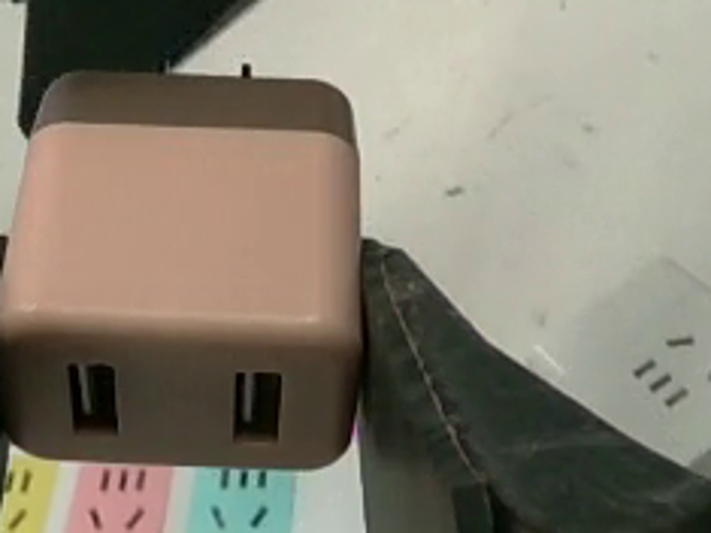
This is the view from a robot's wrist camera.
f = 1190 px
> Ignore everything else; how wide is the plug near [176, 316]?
Best guess: 39mm.
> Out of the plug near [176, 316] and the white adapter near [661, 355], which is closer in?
Closer: the plug
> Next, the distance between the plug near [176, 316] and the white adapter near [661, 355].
I get 265mm.
